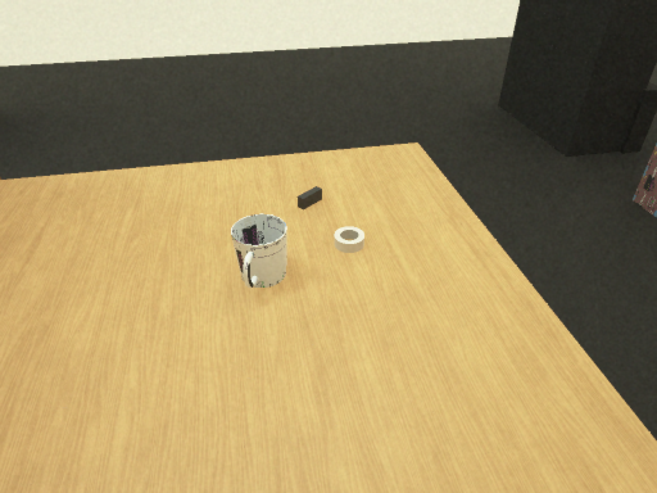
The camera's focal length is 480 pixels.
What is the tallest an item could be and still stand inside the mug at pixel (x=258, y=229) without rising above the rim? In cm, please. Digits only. 8
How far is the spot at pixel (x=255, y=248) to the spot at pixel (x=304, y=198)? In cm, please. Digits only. 25
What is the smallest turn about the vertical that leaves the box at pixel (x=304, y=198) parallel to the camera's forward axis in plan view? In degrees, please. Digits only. 43
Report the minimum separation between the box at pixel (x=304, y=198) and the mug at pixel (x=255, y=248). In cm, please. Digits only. 16
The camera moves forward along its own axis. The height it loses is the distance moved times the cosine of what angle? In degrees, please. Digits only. 53
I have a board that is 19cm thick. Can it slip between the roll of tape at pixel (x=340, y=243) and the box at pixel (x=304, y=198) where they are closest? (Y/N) N
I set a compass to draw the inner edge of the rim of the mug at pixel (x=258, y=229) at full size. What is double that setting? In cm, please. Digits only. 8
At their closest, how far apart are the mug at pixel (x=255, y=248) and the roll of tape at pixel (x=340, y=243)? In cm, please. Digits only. 10
